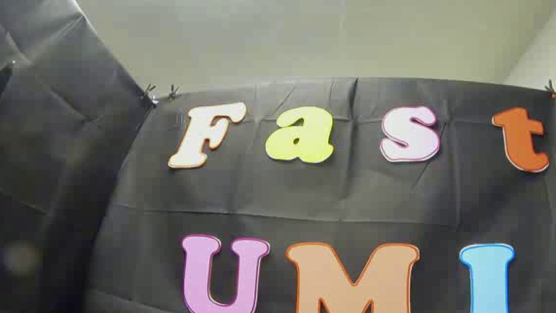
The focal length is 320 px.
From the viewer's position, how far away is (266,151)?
1.105 meters

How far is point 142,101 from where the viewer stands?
1349 mm

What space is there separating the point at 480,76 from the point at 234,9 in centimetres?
213.6

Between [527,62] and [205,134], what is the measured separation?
2.531m

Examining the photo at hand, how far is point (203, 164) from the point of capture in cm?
115.0

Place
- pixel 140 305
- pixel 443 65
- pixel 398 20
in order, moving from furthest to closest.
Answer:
1. pixel 443 65
2. pixel 398 20
3. pixel 140 305

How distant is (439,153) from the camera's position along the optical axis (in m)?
0.949

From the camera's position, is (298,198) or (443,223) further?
(298,198)

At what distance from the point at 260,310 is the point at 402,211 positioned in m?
0.516

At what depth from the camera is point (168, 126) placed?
134.7 centimetres

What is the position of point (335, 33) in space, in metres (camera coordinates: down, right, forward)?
(-1.097, 0.369, 2.312)

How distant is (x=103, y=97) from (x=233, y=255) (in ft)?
2.884

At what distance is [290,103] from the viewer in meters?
1.226

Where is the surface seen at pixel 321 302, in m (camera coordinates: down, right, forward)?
(0.426, 0.105, 0.751)

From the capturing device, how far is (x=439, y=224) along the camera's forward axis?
79.8 cm

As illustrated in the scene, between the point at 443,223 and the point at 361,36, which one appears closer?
the point at 443,223

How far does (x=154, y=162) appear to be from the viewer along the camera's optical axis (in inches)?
48.85

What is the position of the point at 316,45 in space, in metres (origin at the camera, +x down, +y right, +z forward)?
(-1.027, 0.253, 2.452)

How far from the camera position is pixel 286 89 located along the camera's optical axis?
1288 mm

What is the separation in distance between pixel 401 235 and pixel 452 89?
28.95 inches

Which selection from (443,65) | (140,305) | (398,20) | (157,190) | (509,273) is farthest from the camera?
(443,65)

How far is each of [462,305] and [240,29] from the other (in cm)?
243.9

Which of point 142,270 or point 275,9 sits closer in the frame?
point 142,270
